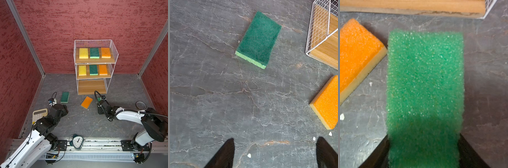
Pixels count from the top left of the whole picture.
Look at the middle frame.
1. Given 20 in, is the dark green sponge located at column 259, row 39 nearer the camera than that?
yes
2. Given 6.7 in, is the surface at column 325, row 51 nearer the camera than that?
no
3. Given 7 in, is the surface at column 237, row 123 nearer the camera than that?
no
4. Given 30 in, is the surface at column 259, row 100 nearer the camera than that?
yes
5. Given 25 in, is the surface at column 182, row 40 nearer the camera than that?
yes
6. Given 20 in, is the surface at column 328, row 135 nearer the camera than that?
yes
